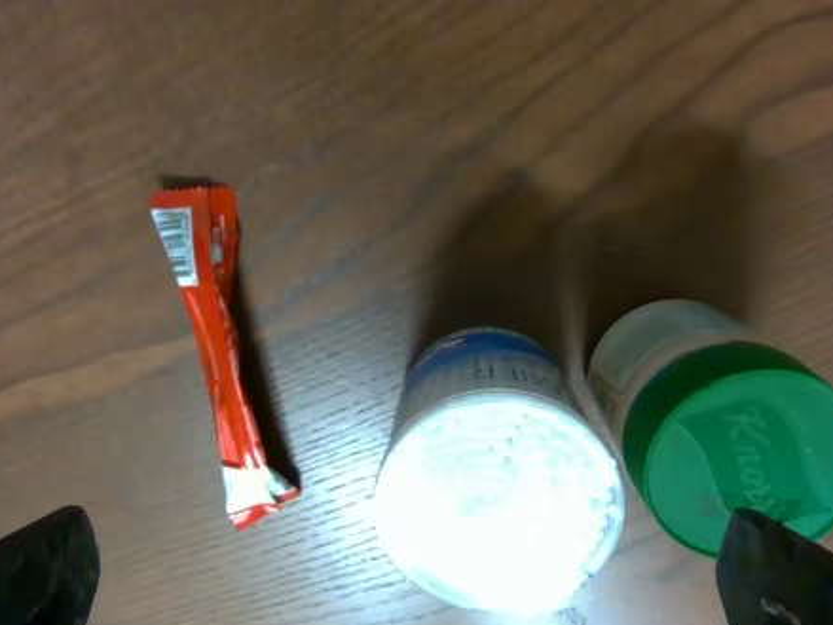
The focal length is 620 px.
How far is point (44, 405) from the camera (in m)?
0.294
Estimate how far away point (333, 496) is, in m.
0.295
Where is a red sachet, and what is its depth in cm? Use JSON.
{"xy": [198, 209], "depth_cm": 24.9}
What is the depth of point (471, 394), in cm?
19.2
